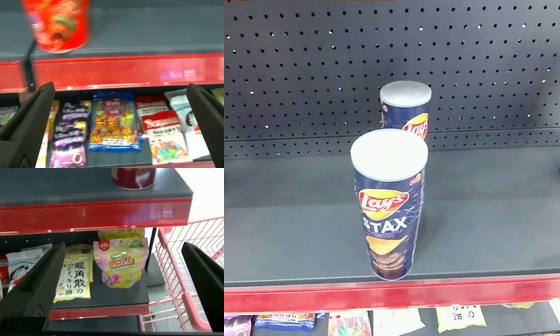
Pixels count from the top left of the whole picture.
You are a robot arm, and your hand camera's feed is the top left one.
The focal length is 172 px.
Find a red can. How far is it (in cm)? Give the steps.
Location: (58, 25)
Edges: (31, 26), (88, 26)
Size in pixels = 88 - 31 = 57 px
Physical size ~ 6.6 cm
Distance = focal length * physical size / size in pixels = 172 * 6.6 / 57 = 19.9 cm
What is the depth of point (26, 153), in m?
0.083
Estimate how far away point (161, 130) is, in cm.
55.2
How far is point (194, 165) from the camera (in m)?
0.524
